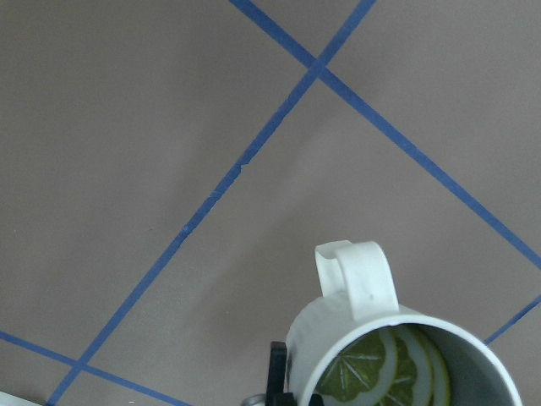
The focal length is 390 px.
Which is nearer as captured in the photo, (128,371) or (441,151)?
(441,151)

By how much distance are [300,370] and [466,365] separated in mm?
81

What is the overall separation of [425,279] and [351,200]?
0.139m

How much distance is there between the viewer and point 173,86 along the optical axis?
1.009ft

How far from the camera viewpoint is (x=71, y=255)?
1.193 ft

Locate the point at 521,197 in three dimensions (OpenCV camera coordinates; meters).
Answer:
(0.254, -0.008, 0.397)

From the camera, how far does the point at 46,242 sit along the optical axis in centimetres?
35.5

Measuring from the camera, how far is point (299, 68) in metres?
0.313

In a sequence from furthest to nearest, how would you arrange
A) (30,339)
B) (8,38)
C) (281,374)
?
(30,339), (8,38), (281,374)

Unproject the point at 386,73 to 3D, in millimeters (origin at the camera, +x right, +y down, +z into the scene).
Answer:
(95, -109, 323)

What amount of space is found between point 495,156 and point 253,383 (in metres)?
0.362

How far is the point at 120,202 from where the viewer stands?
346 millimetres

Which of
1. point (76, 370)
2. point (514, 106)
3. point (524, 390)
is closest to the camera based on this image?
point (514, 106)

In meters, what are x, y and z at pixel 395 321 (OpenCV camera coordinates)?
(0.048, 0.045, 0.153)

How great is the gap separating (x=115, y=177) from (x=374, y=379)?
25.9 centimetres

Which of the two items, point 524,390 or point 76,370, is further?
point 524,390

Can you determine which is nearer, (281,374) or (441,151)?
(281,374)

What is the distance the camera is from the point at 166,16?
285 millimetres

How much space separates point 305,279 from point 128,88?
247mm

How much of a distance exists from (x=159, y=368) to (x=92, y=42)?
0.340 metres

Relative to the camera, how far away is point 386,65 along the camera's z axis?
32.0cm

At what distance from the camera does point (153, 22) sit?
11.26 inches

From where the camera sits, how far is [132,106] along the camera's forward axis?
0.311 metres
